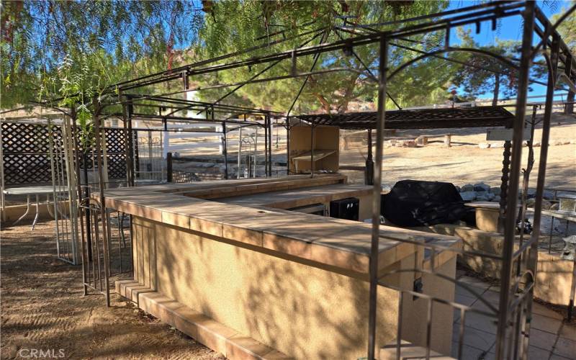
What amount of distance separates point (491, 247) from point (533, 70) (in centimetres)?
2172

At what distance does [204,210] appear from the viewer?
3229mm

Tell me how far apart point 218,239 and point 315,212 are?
2.30 meters

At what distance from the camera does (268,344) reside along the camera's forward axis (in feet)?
9.07

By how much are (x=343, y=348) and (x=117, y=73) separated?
4.56 metres

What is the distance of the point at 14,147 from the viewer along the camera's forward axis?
8852mm

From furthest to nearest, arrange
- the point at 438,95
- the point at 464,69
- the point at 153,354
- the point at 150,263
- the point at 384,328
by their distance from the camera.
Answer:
the point at 438,95 > the point at 464,69 > the point at 150,263 > the point at 153,354 > the point at 384,328

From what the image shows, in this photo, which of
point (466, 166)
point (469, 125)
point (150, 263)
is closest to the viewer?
point (150, 263)

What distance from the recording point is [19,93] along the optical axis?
201 inches

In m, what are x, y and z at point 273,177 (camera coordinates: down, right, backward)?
(-0.05, -0.26, -6.45)

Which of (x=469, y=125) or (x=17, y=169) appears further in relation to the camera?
(x=17, y=169)

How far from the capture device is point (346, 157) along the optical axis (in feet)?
25.6

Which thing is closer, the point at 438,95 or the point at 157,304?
the point at 157,304

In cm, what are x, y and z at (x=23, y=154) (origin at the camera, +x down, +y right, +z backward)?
(-63, -648, -880)

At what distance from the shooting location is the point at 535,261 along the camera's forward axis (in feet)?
7.34

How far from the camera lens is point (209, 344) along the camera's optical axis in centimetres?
305

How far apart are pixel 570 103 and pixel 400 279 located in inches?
149

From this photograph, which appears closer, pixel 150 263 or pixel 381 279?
pixel 381 279

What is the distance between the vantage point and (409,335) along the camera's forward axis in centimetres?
233

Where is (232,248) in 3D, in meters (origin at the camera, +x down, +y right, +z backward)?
(0.56, -0.45, -2.91)

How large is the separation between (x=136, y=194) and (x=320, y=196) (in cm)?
240

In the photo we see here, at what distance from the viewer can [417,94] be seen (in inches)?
499

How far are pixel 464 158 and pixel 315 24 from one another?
12787 millimetres
